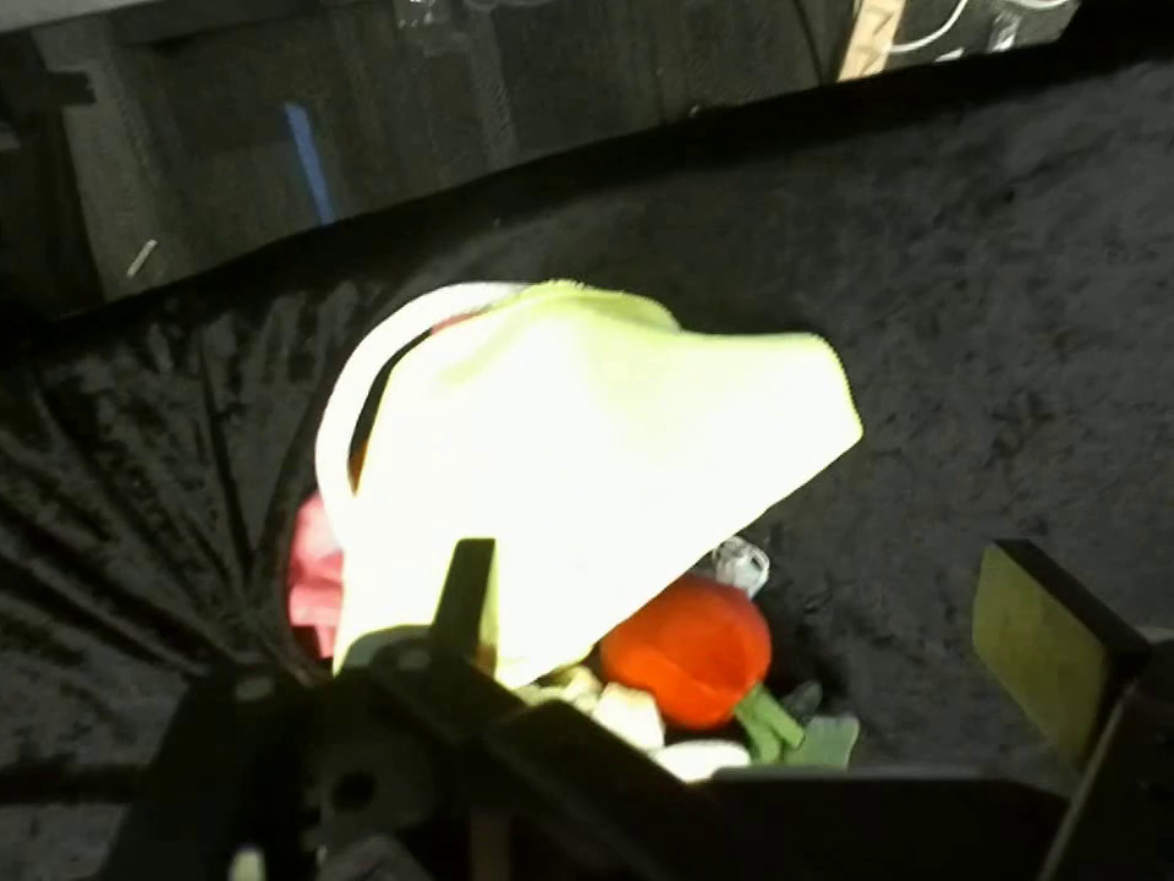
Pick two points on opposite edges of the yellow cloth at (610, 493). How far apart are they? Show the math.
Physical span ≈ 18.3 cm
Edge pixels: (365, 461), (761, 514)
Apparent span = sqrt((761 - 365)^2 + (514 - 461)^2) = 400 px
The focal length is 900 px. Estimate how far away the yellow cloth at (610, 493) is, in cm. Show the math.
Distance from the camera = focal length * physical span / apparent span = 900 * 18.3 / 400 = 41.2 cm
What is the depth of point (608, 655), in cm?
44.6
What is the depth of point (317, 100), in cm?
125.7
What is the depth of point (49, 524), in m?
0.445
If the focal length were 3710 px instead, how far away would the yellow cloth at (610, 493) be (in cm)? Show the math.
Distance from the camera = focal length * physical span / apparent span = 3710 * 18.3 / 400 = 169.7 cm
